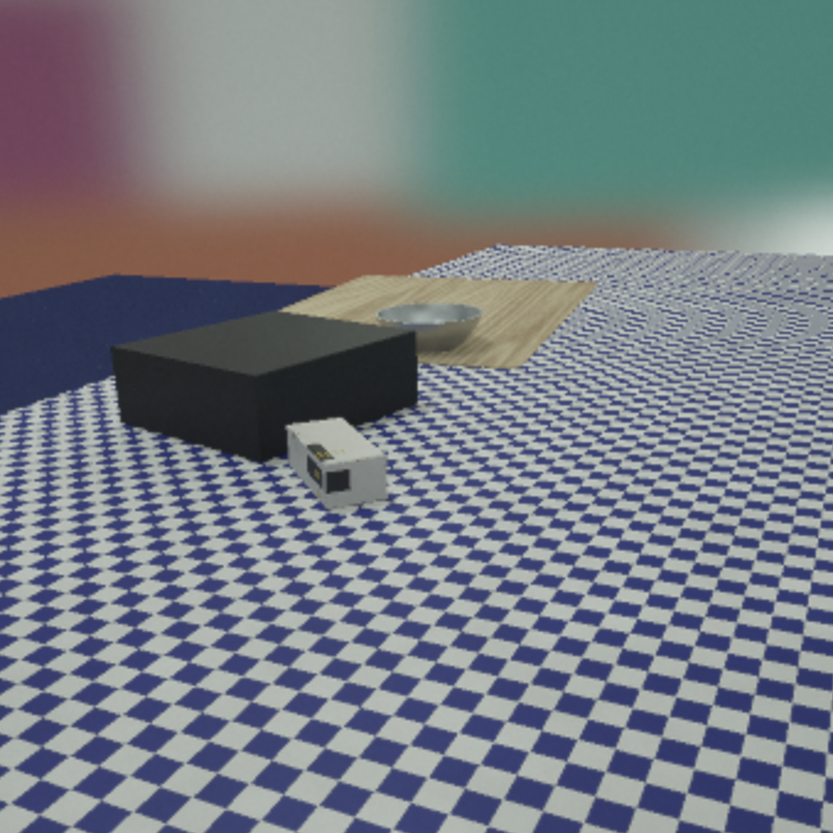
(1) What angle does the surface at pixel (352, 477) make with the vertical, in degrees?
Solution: 0°
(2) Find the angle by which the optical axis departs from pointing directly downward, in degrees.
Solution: 73°
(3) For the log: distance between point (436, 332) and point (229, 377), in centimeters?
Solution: 24 cm
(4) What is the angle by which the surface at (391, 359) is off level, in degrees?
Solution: 90°
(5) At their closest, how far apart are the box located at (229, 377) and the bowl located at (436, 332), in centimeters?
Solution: 9 cm
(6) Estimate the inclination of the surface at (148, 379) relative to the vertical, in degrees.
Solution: 0°
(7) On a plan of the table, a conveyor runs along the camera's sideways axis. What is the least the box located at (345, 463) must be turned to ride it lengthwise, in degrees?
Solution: 68°
